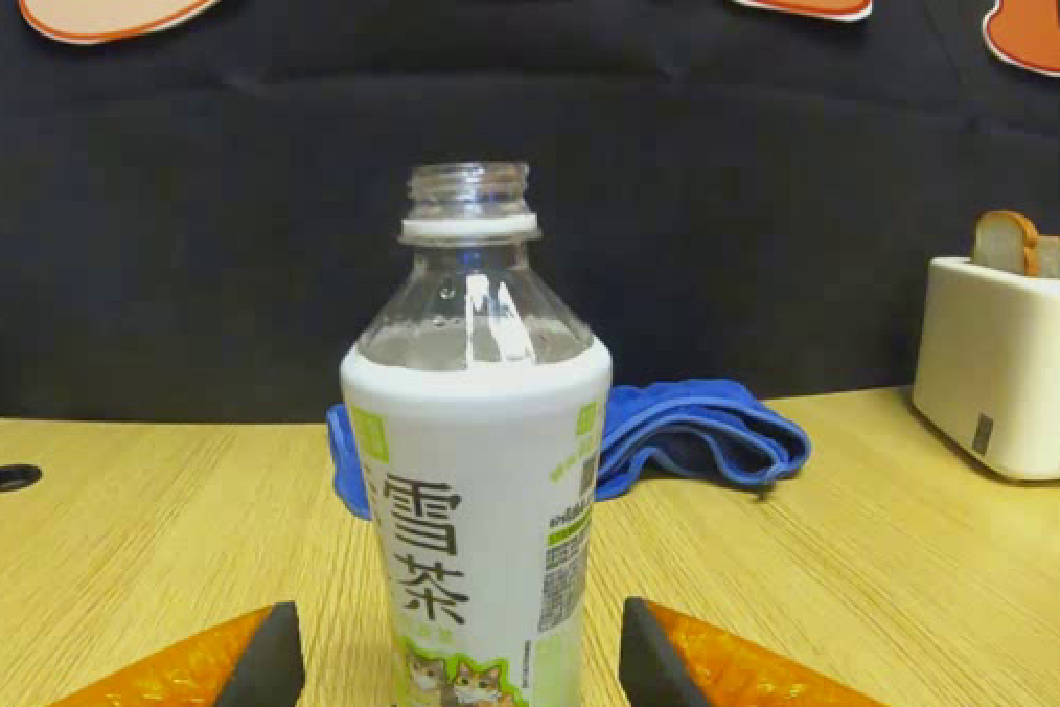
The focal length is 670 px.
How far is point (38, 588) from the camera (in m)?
0.281
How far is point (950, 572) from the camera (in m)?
0.256
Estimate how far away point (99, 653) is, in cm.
23.8
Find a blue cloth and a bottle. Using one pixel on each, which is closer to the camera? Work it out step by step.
Blue cloth: at (682, 425), depth ≈ 39.5 cm
Bottle: at (479, 373), depth ≈ 11.0 cm
Comparison: 11.0 < 39.5
Closer to the camera: bottle
